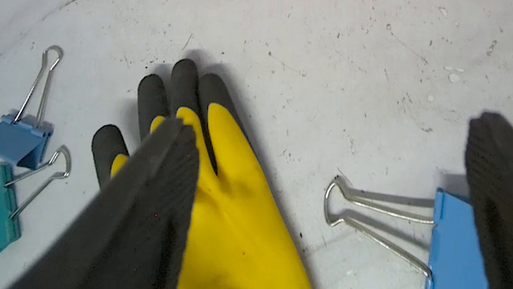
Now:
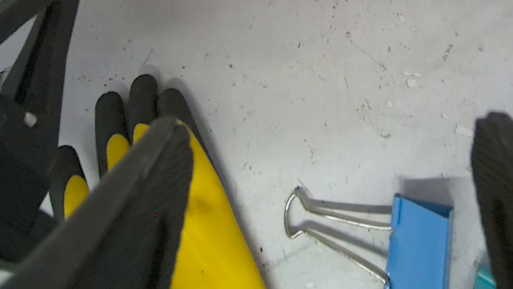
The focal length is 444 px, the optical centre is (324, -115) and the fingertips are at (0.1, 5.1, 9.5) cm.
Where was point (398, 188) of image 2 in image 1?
[440, 182]
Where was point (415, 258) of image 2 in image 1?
[457, 252]
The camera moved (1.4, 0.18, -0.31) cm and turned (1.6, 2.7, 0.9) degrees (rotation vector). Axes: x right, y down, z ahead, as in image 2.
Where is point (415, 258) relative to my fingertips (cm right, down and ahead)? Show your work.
Match in image 1: (457, 252)
Lens distortion: small
With the camera's turn undone = (457, 252) rotated by (-1.6, -2.7, -0.9) degrees = (443, 266)
Parallax in x = 443 - 415 = 28 px
Pixels from centre = 443 - 324 = 119 px
Depth = (focal length * move right - pixels from centre * move ahead) / parallax = (444 * 1.4 - 119 * (-0.31)) / 28 = (621.6 - (-36.89)) / 28 = 658.49 / 28 = 23.5 cm
Right of the camera ~ 4.8 cm
Down from the camera ~ 18.4 cm
From the fingertips = (right, down, depth) - fingertips = (4.8, 18.4, 23.5) - (0.1, 5.1, 9.5) = (4.7, 13.3, 14.0) cm
Would the fingertips close on that exact spot? no
